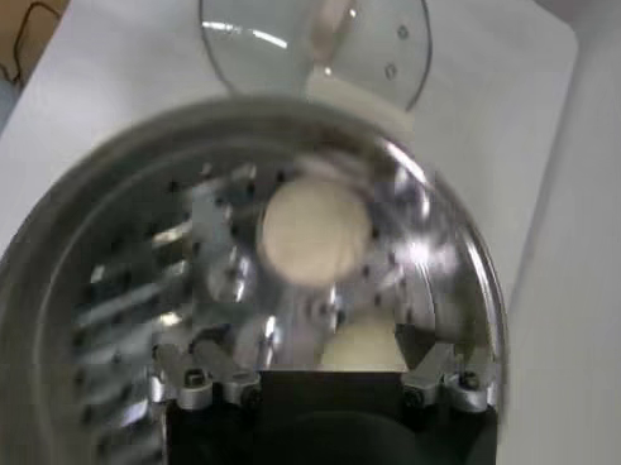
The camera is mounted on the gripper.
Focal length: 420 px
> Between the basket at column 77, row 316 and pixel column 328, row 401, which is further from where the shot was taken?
The basket at column 77, row 316.
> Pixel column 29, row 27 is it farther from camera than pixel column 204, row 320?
Yes.
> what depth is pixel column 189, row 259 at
Approximately 281 mm.
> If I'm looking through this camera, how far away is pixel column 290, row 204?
Approximately 282 mm.
